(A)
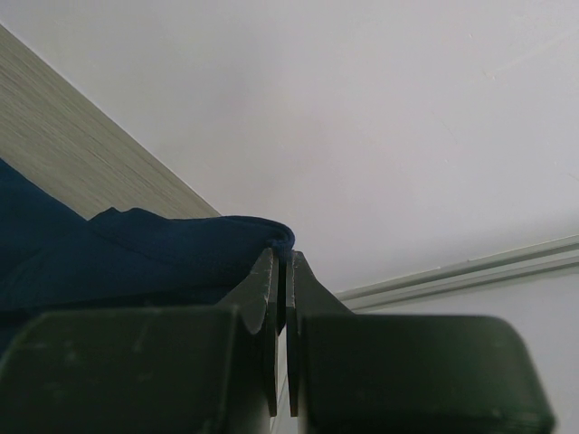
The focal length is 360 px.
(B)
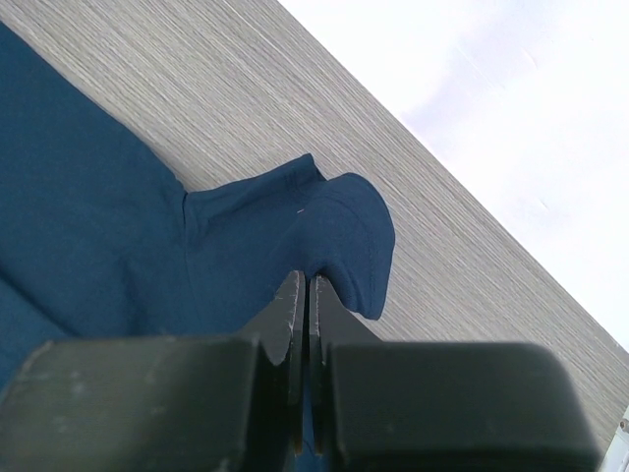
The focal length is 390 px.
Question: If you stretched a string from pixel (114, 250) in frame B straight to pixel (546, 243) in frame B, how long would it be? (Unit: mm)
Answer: Roughly 413 mm.

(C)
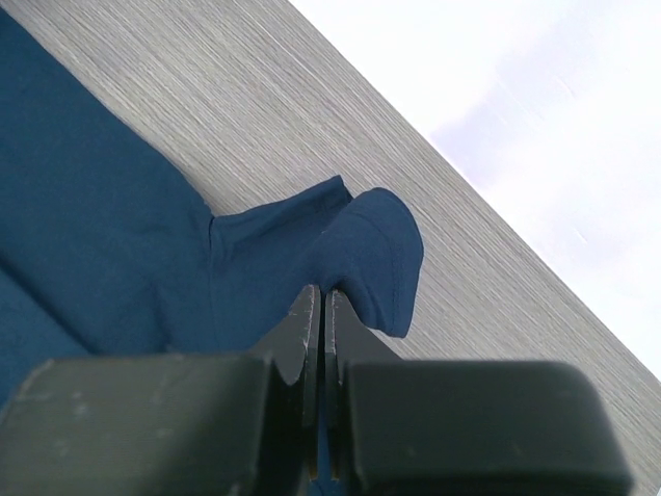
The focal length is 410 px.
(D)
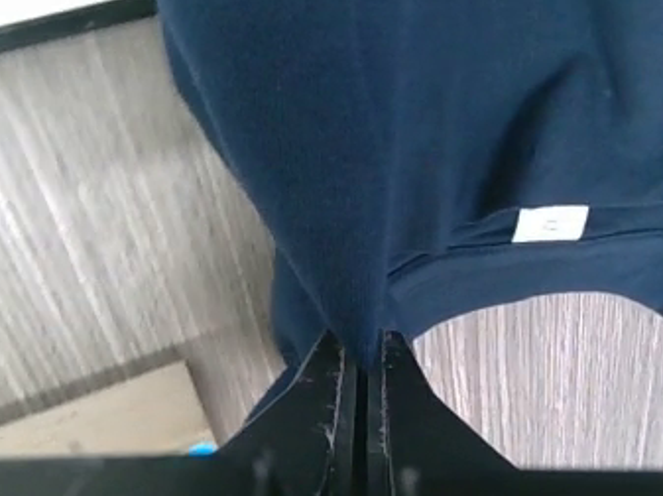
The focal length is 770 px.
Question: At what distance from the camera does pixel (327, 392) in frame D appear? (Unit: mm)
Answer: It's about 105 mm away.

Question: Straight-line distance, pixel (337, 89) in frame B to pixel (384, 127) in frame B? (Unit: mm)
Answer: Just about 58 mm.

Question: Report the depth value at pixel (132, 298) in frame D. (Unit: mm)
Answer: Somewhere near 218 mm.

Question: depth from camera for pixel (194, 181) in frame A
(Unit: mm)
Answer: Maybe 511 mm.

